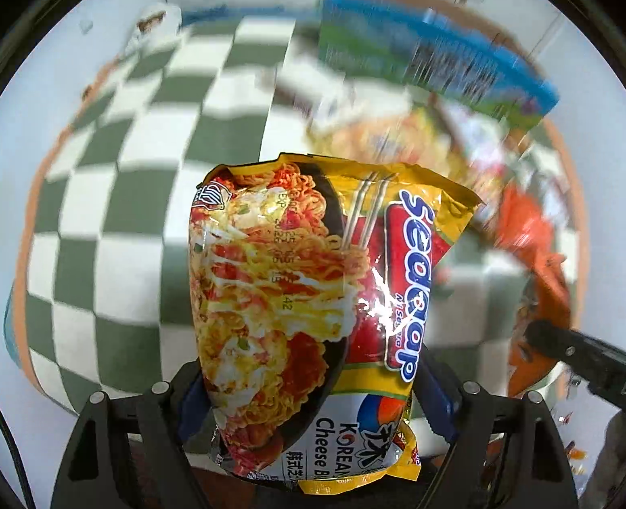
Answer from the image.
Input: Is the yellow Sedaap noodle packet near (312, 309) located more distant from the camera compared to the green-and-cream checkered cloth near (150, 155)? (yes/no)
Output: no
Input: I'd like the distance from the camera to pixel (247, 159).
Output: around 21.7 centimetres
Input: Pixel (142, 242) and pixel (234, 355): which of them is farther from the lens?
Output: pixel (142, 242)
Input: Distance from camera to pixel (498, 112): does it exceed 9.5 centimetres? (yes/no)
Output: yes
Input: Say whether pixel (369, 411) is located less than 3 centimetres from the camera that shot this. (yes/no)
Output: no
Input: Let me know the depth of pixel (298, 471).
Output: around 6.5 centimetres
